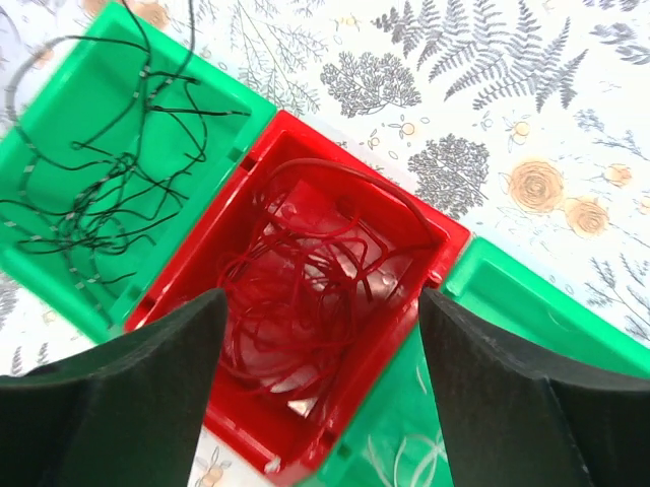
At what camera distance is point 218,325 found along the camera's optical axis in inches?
5.45

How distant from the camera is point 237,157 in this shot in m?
0.209

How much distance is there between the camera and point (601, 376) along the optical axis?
0.068 meters

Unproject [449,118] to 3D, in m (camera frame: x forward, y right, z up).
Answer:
(0.287, 0.090, 0.094)

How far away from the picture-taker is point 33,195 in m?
0.235

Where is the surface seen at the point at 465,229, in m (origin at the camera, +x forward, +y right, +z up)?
(0.199, 0.070, 0.009)

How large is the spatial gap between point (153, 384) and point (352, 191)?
6.29 inches

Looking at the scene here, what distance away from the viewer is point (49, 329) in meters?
0.285

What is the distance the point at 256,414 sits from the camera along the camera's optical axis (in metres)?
0.248

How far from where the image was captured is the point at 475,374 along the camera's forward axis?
0.094 m

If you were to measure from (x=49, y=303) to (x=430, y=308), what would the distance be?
0.237 metres

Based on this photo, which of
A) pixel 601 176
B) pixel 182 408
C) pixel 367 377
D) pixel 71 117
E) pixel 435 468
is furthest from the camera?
pixel 601 176

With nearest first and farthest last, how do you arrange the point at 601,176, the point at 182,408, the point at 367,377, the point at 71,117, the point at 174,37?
the point at 182,408, the point at 367,377, the point at 71,117, the point at 601,176, the point at 174,37

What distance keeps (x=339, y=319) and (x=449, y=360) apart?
0.525ft

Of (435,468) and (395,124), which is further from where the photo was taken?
(395,124)

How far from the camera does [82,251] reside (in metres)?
0.264

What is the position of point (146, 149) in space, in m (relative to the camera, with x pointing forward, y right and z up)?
(0.289, -0.130, 0.072)

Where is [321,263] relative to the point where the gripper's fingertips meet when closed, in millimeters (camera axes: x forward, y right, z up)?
(126, -1, 9)

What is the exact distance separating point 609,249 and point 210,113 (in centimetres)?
27.9

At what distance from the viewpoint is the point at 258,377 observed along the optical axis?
26.9 centimetres

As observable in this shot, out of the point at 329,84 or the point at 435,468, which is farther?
the point at 329,84

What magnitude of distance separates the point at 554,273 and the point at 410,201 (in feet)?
0.464

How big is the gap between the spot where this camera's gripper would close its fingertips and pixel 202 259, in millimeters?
91

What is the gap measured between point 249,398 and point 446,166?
20.8 centimetres

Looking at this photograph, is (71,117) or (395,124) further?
(395,124)

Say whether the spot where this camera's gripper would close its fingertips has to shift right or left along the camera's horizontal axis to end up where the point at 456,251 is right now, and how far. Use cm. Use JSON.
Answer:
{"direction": "right", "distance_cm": 6.6}

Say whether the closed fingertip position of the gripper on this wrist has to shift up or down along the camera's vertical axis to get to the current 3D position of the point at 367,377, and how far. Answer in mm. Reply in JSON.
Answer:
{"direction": "down", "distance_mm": 44}
